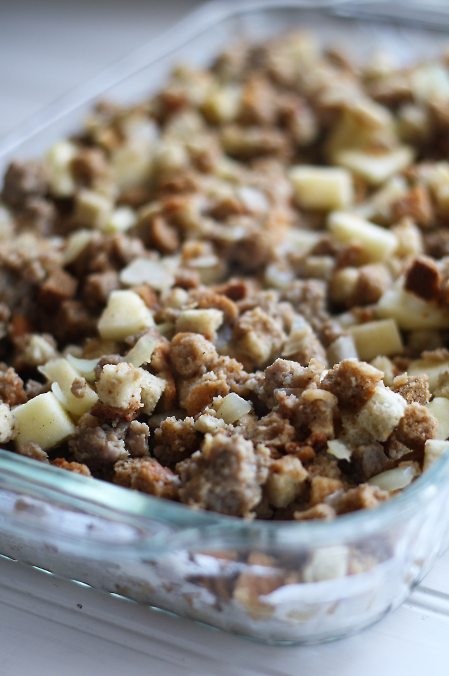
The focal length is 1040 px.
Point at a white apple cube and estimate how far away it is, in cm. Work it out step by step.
Pixel: (362, 235)
Edges: (328, 218), (393, 251)
Apparent size = sqrt((393 - 328)^2 + (251 - 218)^2) = 73 px
Actual size ≈ 2.5 cm
Depth = focal length * actual size / apparent size = 1040 * 2.5 / 73 = 35.6 cm
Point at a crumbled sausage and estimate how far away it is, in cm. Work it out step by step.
Pixel: (222, 476)
Edges: (177, 473), (265, 476)
Apparent size = sqrt((265 - 177)^2 + (476 - 473)^2) = 88 px
Actual size ≈ 2.2 cm
Depth = focal length * actual size / apparent size = 1040 * 2.2 / 88 = 26.0 cm
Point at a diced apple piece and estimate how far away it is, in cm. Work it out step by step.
Pixel: (375, 162)
Edges: (335, 164), (413, 160)
Apparent size = sqrt((413 - 335)^2 + (164 - 160)^2) = 78 px
Actual size ≈ 2.9 cm
Depth = focal length * actual size / apparent size = 1040 * 2.9 / 78 = 38.7 cm
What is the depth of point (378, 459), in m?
0.271
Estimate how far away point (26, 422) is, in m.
0.289
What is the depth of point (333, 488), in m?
0.264
